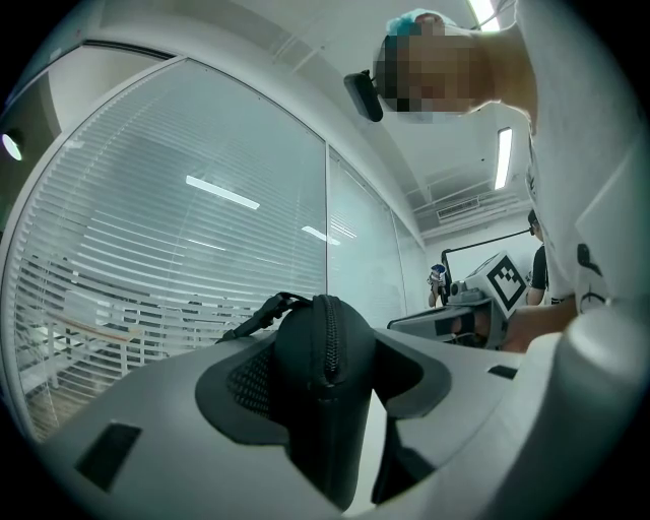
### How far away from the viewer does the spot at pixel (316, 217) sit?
The camera is 69.8 centimeters from the spot at pixel (316, 217).

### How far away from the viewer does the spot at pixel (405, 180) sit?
The camera is 242.7 centimeters from the spot at pixel (405, 180).

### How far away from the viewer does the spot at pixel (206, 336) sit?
The camera is 29.3 centimeters from the spot at pixel (206, 336).

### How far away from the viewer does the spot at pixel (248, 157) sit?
The camera is 48.1 centimeters from the spot at pixel (248, 157).

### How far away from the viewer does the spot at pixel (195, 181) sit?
The camera is 33.5 centimeters from the spot at pixel (195, 181).

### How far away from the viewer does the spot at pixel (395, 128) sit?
The camera is 154.5 centimeters from the spot at pixel (395, 128).

